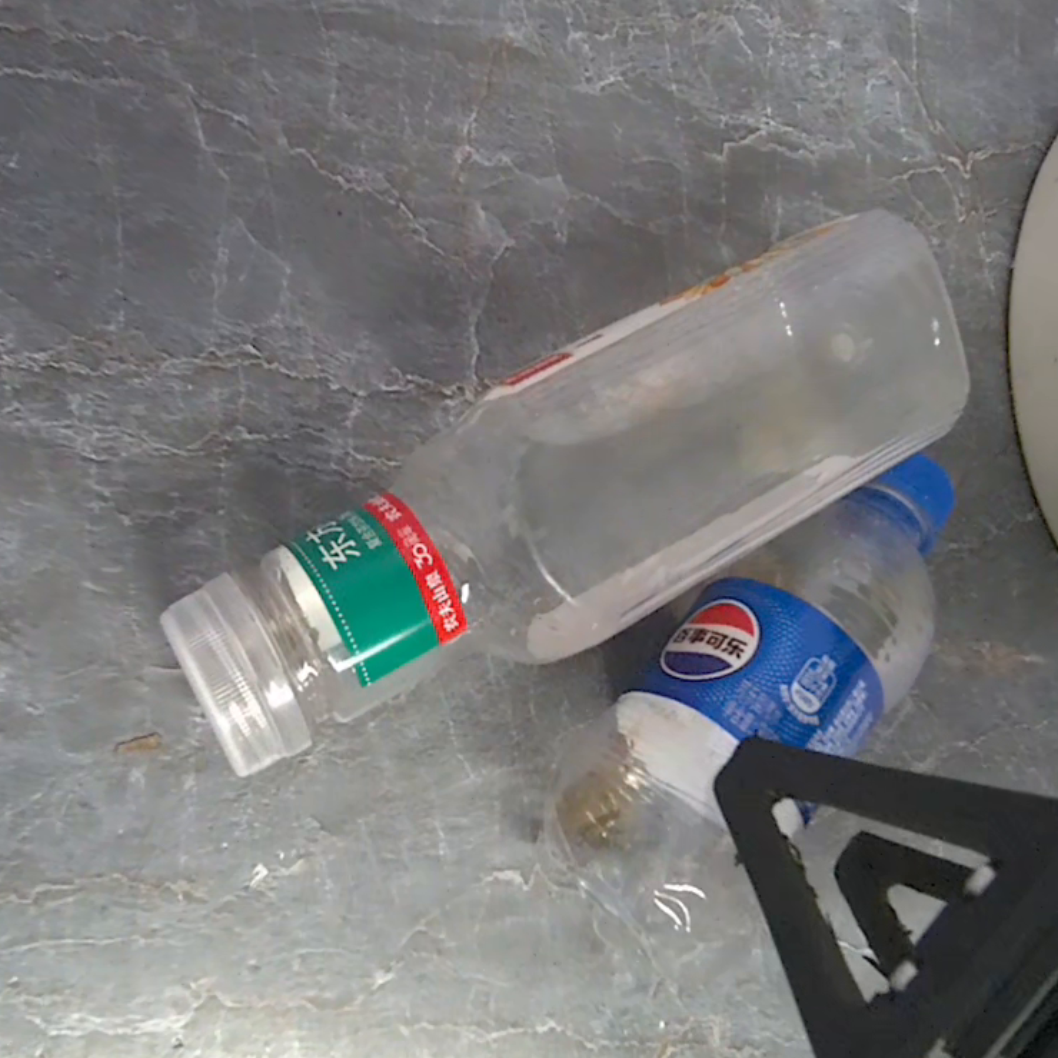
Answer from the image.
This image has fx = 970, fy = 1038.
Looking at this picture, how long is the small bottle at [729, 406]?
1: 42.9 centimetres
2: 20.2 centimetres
2
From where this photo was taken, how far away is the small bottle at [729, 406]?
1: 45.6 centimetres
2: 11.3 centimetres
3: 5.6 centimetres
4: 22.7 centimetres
4
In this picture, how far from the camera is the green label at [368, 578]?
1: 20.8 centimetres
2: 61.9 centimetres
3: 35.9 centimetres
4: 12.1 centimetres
1
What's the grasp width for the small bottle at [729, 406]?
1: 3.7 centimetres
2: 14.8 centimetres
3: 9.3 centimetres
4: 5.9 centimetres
4
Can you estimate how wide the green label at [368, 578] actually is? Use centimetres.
2.6 centimetres
